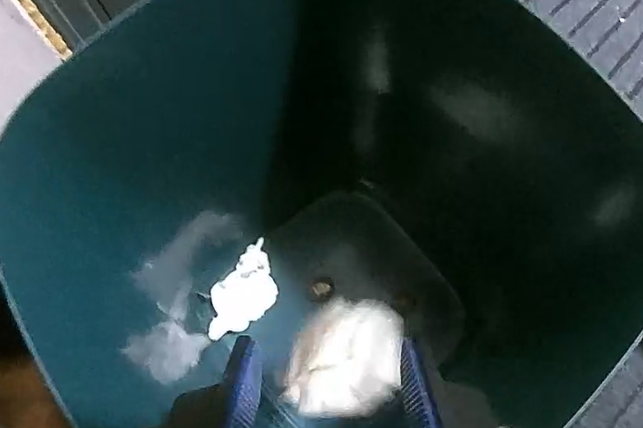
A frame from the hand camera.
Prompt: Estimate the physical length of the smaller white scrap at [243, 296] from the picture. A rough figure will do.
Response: ~80 mm.

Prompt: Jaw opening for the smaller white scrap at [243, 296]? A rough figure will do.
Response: ~46 mm.

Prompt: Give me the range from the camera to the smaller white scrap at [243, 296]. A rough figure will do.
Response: ~419 mm.

